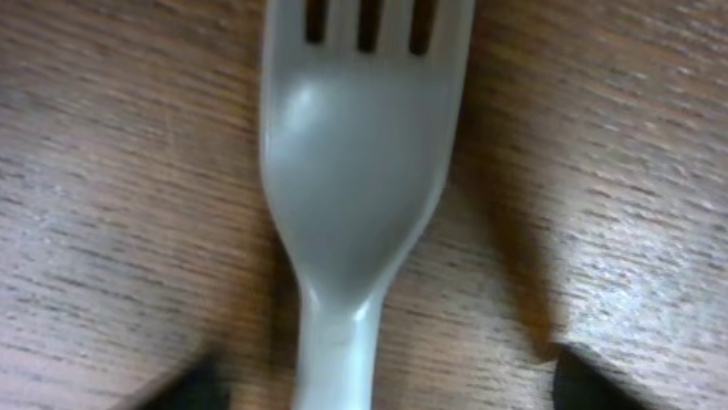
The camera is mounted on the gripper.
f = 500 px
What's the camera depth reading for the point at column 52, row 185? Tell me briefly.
Depth: 8 centimeters.
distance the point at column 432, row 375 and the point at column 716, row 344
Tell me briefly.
roughly 6 centimeters
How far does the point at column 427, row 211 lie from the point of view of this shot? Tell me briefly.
Somewhere near 7 centimeters.
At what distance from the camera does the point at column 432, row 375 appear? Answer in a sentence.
The point at column 432, row 375 sits about 10 centimeters away.
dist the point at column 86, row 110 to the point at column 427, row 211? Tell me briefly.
Approximately 5 centimeters.
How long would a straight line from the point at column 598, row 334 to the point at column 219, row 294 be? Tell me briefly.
Somewhere around 7 centimeters.
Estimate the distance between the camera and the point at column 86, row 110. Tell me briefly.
Close to 7 centimeters.
